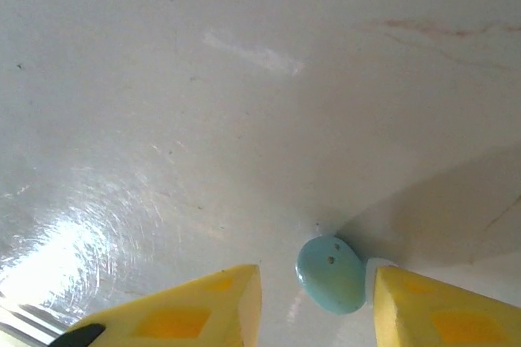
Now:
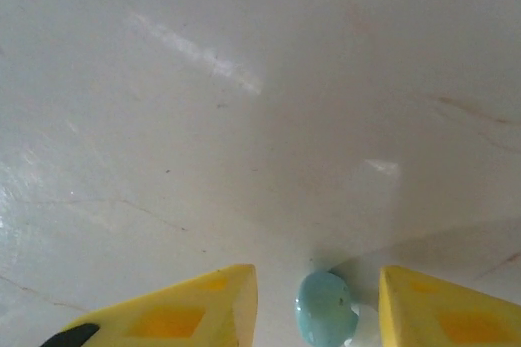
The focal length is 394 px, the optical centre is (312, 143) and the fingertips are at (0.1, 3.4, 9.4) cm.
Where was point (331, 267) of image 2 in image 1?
[336, 229]
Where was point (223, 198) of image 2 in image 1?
[222, 171]
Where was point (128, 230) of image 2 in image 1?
[156, 215]
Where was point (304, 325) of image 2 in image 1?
[311, 292]
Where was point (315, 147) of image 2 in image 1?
[285, 104]
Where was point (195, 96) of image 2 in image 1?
[171, 74]
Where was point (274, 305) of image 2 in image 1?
[285, 276]
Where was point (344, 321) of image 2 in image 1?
[350, 286]
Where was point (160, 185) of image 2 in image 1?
[168, 167]
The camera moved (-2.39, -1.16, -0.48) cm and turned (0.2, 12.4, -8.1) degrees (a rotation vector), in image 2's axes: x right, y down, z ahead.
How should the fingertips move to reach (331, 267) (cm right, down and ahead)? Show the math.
Same point in image 1: (336, 229)
Lens distortion: small
Without the rotation = (336, 229) rotated by (-0.2, -12.4, 8.1) degrees = (238, 228)
Parallax in x = 238 − 331 = -93 px
Pixels from centre = 238 − 312 = -74 px
Depth = (focal length × move right − pixels from centre × move ahead) ÷ parallax = (394 × (-2.39) − (-74) × (-0.48)) ÷ (-93) = (-941.66 − 35.52) ÷ (-93) = -977.18 ÷ (-93) = 10.5 cm
Right of the camera = (x − centre x) × depth ÷ focal length = (331 − 312) × 10.5 ÷ 394 = 0.5 cm
Down from the camera = (y − centre y) × depth ÷ focal length = (267 − 143) × 10.5 ÷ 394 = 3.3 cm
From the fingertips = (right, down, depth) − fingertips = (0.5, 3.3, 10.5) − (0.1, 3.4, 9.4) = (0.4, -0.1, 1.1) cm
Between the fingers? maybe
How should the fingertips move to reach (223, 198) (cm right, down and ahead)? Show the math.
Same point in image 1: (222, 171)
Lens distortion: small
Without the rotation = (222, 171) rotated by (-0.2, -12.4, 8.1) degrees = (123, 154)
Parallax in x = 123 − 223 = -100 px
Pixels from centre = 123 − 312 = -189 px
Depth = (focal length × move right − pixels from centre × move ahead) ÷ parallax = (394 × (-2.39) − (-189) × (-0.48)) ÷ (-100) = (-941.66 − 90.72) ÷ (-100) = -1032.38 ÷ (-100) = 10.3 cm
Right of the camera = (x − centre x) × depth ÷ focal length = (223 − 312) × 10.3 ÷ 394 = -2.3 cm
Down from the camera = (y − centre y) × depth ÷ focal length = (198 − 143) × 10.3 ÷ 394 = 1.4 cm
From the fingertips = (right, down, depth) − fingertips = (-2.3, 1.4, 10.3) − (0.1, 3.4, 9.4) = (-2.4, -2.0, 0.9) cm
Between the fingers? no
